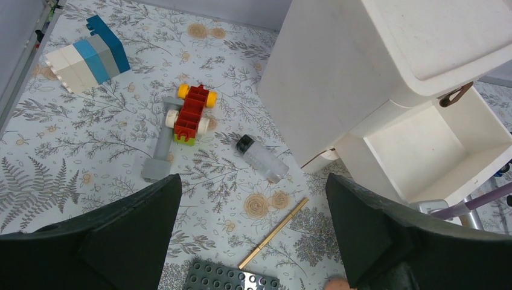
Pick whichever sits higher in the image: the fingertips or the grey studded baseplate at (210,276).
the fingertips
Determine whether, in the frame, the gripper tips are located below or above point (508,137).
below
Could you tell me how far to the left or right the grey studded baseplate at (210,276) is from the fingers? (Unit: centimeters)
left: 6.2 centimeters
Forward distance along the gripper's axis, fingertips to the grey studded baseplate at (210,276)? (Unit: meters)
about 0.011 meters
